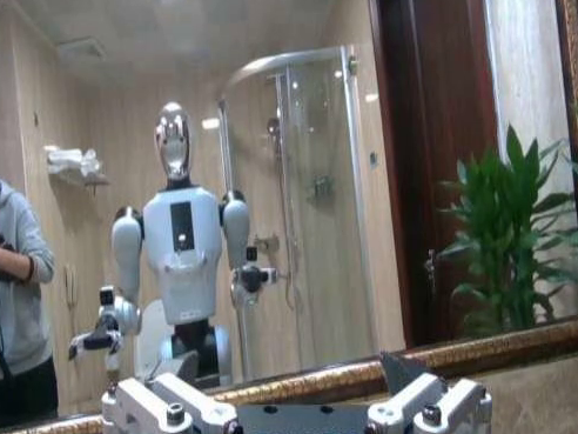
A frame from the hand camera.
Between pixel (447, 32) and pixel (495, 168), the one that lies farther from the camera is pixel (447, 32).
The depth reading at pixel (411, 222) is 5.7 ft.
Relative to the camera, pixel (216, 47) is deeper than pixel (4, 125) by 2.7 ft.
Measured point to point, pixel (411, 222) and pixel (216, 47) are 5.9 ft apart.
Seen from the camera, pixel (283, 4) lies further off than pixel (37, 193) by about 1.2 ft.
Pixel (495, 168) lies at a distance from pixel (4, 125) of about 7.6 ft.
